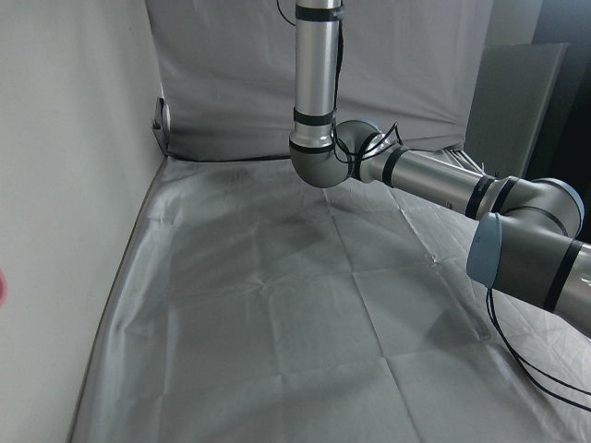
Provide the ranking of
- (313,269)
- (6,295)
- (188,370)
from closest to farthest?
1. (6,295)
2. (188,370)
3. (313,269)

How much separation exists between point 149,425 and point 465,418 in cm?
40.8

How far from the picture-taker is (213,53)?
3.888 ft

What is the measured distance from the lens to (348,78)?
4.082 ft

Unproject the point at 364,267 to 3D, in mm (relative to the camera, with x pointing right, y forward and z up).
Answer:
(124, 787, -85)

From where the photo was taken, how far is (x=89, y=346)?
65.8 centimetres

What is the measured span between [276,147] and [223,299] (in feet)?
1.897

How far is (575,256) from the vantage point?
0.535 metres

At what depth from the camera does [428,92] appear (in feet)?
4.191

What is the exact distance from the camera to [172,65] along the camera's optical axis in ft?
3.932

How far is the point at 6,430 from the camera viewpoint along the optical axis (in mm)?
449

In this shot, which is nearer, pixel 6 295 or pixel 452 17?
pixel 6 295

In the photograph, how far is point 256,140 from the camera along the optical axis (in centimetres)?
120.8

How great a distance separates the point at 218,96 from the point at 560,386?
1065mm

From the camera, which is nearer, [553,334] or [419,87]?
[553,334]

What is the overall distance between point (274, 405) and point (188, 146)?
83.3 cm

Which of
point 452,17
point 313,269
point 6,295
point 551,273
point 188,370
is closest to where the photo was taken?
point 6,295

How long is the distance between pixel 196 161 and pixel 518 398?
936 mm

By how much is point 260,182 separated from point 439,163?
41.4cm

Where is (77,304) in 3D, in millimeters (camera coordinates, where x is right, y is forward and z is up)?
(-325, 629, -122)

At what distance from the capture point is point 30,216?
51.7 centimetres

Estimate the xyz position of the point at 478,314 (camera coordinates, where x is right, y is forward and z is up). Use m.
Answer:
(0.297, 0.696, -0.152)

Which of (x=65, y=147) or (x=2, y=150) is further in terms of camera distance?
(x=65, y=147)
